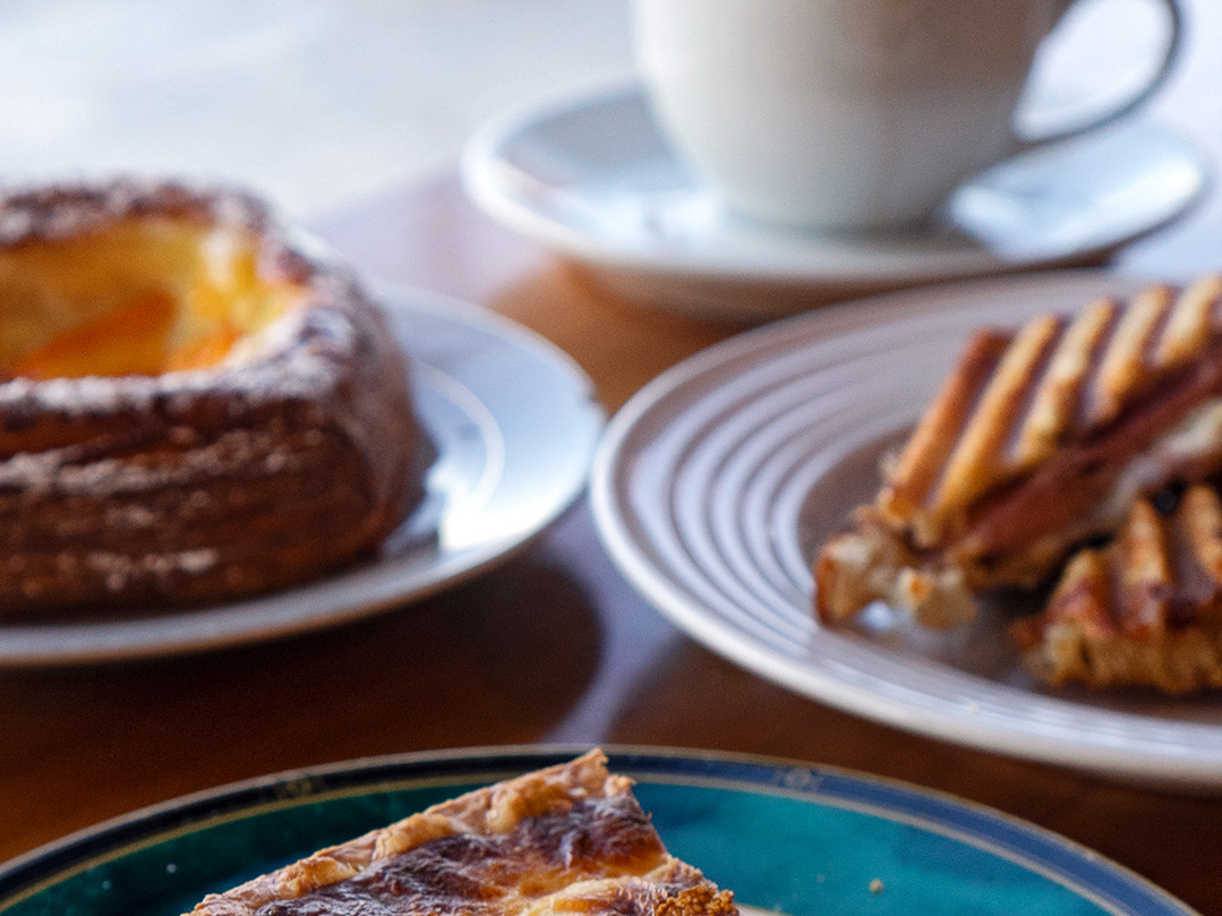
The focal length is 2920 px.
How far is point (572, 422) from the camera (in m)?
0.523
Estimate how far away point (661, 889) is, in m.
0.373
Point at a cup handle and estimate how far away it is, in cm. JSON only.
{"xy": [1151, 79], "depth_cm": 62.7}
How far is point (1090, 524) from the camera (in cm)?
50.0
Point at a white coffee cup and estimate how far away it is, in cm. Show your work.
Location: (854, 39)
Edges: (638, 54), (1180, 9)
Size in the image = √((1180 - 638)² + (54 - 9)²) = 544 px
Physical size ≈ 10.9 cm
Depth = focal length × physical size / size in the image = 2920 × 10.9 / 544 = 58.5 cm
